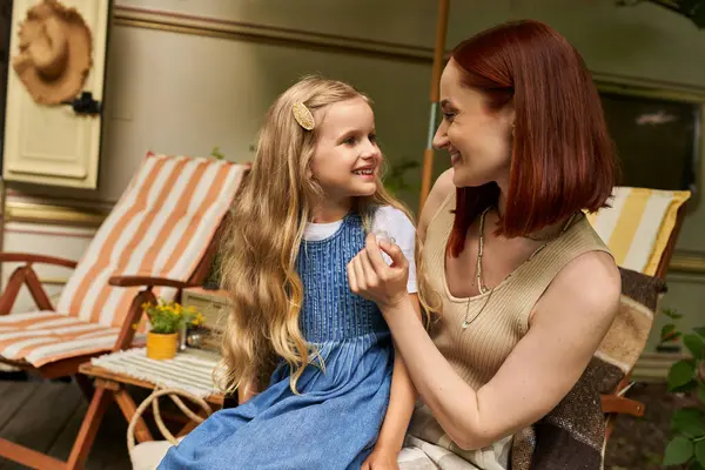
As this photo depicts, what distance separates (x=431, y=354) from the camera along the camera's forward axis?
4.79ft

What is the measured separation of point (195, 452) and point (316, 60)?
3.57 meters

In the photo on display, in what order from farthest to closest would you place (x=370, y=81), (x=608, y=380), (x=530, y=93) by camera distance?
1. (x=370, y=81)
2. (x=608, y=380)
3. (x=530, y=93)

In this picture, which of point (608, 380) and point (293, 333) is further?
point (608, 380)

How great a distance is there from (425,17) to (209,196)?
2.07 metres

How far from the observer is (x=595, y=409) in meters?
1.65

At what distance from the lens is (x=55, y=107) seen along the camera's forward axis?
4.11m

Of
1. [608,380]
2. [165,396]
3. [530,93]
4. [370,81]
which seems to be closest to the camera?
[530,93]

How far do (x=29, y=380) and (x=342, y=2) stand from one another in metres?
3.19

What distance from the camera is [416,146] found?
16.1ft

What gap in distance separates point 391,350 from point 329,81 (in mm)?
654

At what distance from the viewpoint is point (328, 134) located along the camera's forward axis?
1.59m

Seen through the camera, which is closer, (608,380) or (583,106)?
(583,106)

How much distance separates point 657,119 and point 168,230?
3660mm

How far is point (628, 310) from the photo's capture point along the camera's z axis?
2.13 metres

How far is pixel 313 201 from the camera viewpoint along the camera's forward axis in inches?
66.0

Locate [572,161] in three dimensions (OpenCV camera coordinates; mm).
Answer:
(440, -147, 1390)

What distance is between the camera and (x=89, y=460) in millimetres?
3297

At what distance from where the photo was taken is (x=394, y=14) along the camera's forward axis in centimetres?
477

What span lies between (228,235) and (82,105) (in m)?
2.48

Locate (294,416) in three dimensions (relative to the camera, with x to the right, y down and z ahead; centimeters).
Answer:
(-13, 40, 152)

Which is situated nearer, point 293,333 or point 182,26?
point 293,333

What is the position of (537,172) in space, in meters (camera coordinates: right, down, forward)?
(0.37, -0.12, 1.38)
